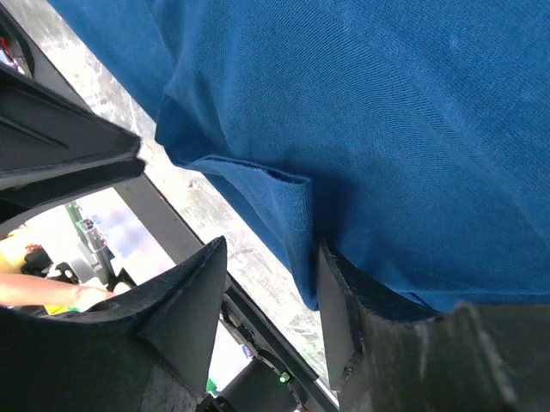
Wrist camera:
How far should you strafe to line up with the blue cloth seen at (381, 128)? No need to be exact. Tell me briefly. My estimate is 4 cm to the right.
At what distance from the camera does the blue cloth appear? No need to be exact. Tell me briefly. Roughly 12 cm.
